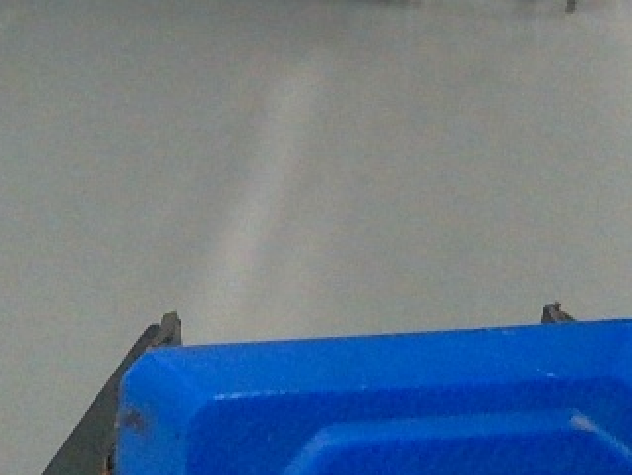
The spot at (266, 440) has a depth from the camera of 0.06 m.
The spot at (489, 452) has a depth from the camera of 0.06 m.
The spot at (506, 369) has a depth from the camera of 0.07 m.
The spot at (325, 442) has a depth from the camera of 0.06 m.
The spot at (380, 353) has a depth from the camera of 0.07 m.
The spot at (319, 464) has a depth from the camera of 0.06 m.
